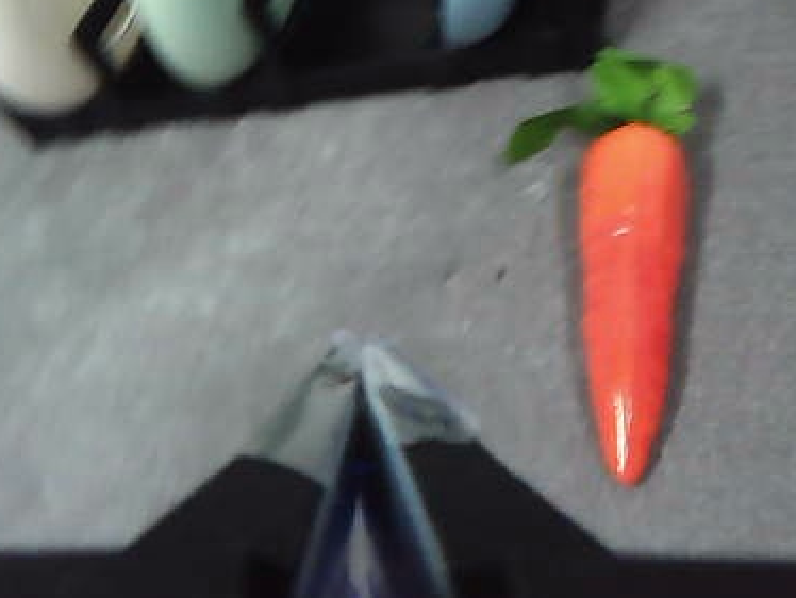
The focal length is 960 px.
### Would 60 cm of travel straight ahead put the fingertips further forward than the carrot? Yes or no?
yes

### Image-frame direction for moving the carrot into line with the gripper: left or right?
left

